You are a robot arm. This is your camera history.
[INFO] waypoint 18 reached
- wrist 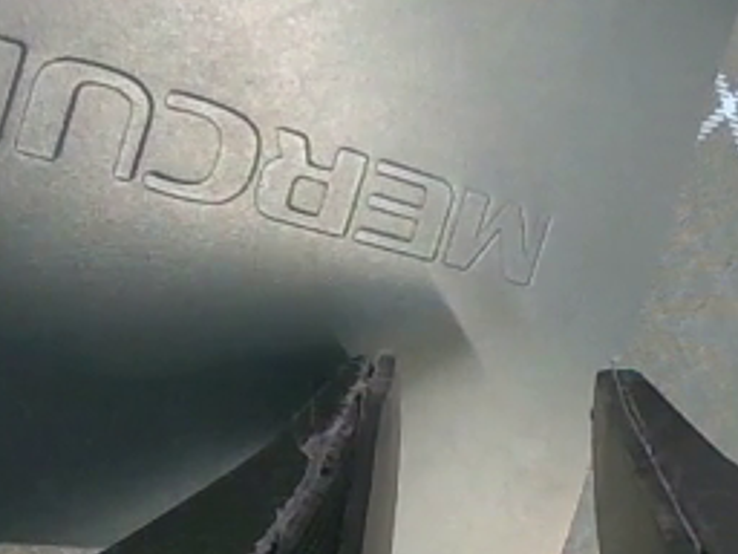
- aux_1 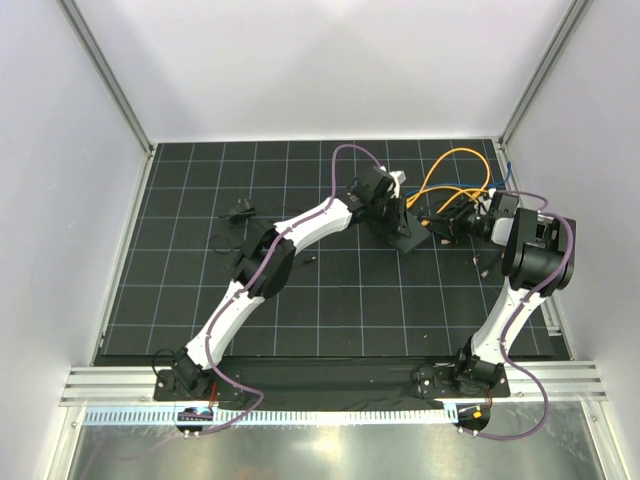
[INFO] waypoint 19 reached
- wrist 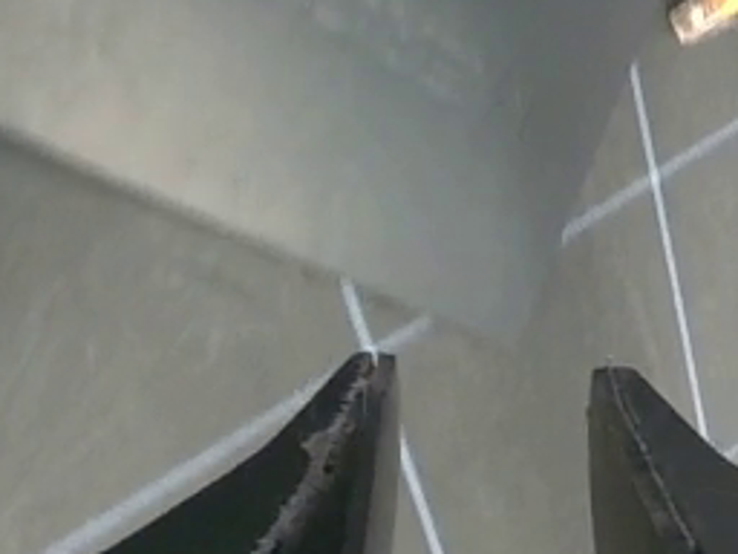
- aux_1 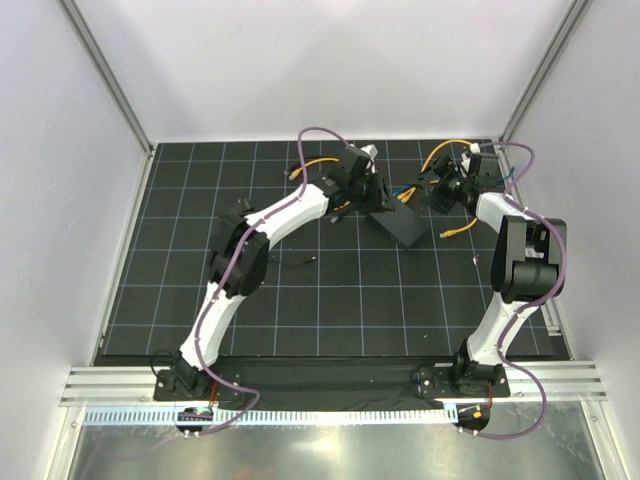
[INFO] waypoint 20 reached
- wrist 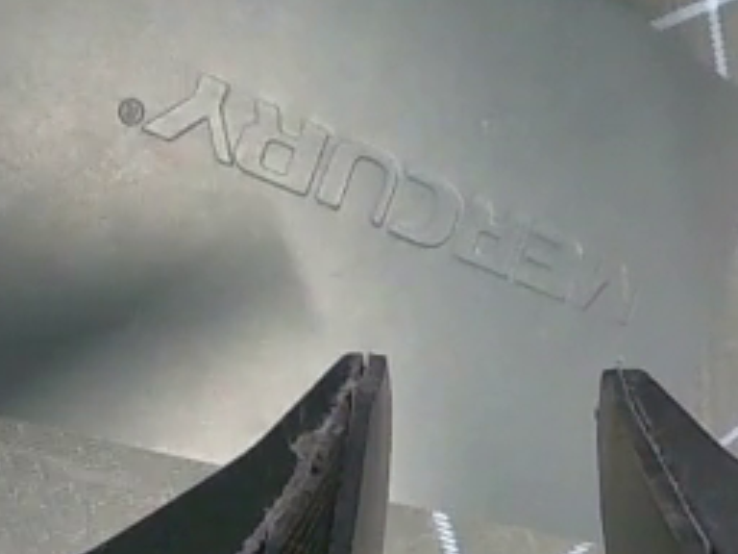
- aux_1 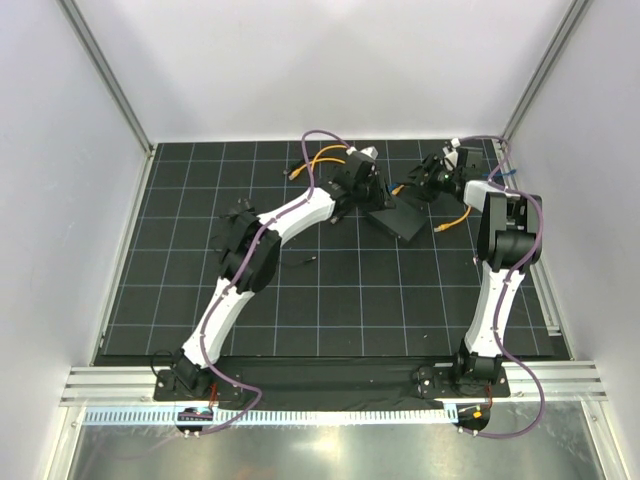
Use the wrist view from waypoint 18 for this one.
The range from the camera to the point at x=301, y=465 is 10.6 cm.
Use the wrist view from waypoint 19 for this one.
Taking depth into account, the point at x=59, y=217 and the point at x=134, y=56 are 4.2 cm apart.
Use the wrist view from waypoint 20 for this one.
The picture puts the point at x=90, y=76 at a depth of 15.7 cm.
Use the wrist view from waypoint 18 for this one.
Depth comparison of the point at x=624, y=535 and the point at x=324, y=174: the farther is the point at x=324, y=174.
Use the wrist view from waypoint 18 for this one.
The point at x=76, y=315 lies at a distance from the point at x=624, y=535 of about 6.6 cm.
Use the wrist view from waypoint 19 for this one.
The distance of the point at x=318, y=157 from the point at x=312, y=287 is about 4.6 cm.
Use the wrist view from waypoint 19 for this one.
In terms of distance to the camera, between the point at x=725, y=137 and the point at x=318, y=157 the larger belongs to the point at x=725, y=137.
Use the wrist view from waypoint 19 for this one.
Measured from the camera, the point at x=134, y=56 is 20.4 cm away.
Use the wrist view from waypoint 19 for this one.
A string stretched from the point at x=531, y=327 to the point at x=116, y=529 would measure 11.9 cm.
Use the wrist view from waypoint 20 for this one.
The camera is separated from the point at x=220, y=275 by 17.2 cm.
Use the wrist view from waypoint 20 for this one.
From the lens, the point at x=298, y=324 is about 18.0 cm away.
